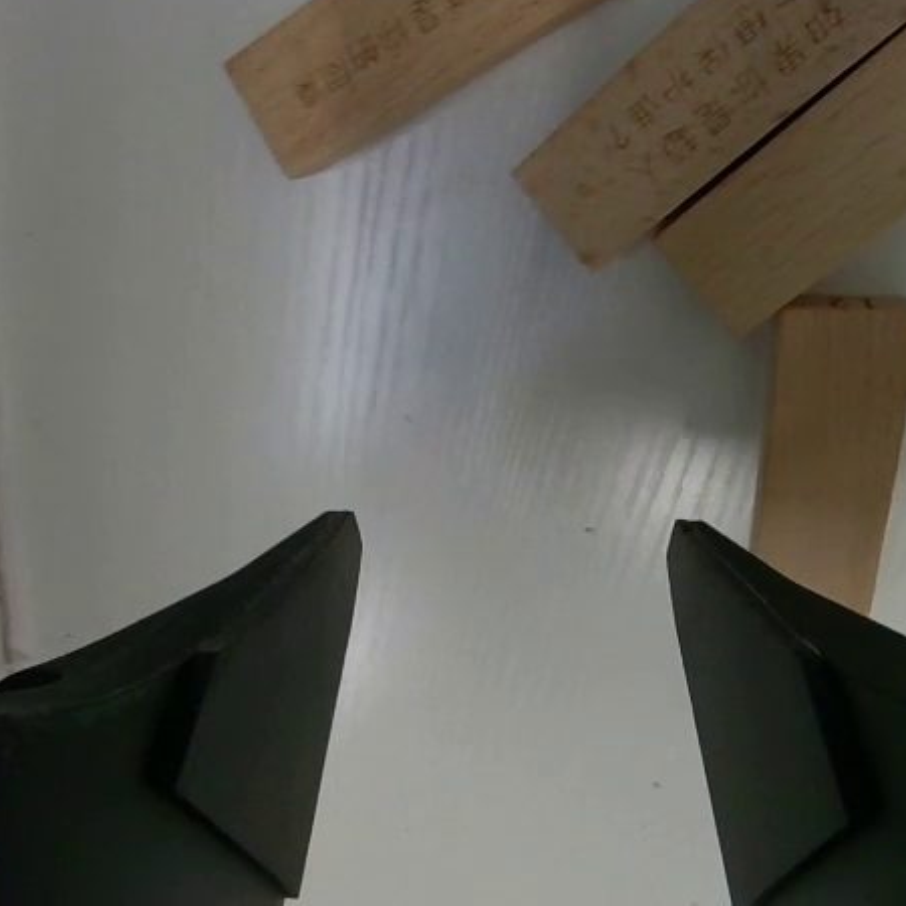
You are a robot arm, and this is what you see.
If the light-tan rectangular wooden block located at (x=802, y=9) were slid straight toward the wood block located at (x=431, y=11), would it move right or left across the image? left
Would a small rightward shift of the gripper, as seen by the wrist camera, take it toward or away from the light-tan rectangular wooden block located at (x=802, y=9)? toward
